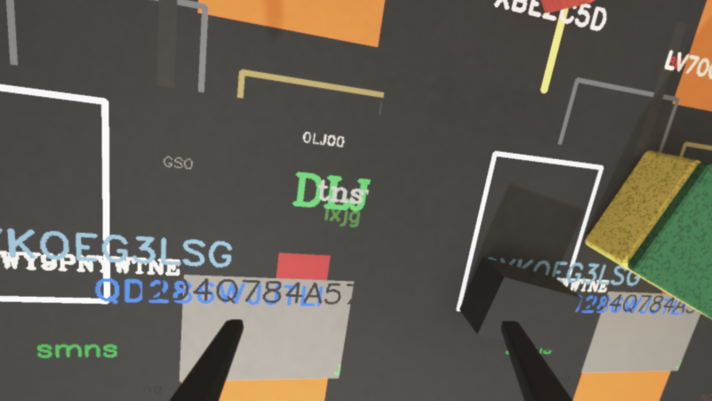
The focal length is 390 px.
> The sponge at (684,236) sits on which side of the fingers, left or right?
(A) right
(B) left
A
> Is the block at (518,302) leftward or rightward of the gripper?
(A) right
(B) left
A
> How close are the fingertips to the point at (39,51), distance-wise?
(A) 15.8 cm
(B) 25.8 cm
A
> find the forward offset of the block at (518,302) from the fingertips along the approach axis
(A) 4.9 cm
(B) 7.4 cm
A
